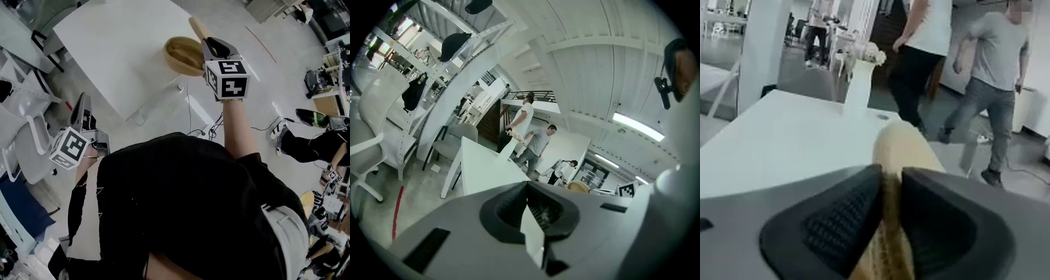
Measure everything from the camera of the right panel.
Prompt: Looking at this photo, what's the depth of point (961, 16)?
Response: 383.5cm

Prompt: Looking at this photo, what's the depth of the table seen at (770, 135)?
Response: 52.8cm

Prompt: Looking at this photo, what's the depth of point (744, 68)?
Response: 115.5cm

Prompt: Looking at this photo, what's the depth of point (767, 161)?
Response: 44.1cm

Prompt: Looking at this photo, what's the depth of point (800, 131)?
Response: 59.2cm

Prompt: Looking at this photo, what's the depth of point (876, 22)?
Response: 279.1cm

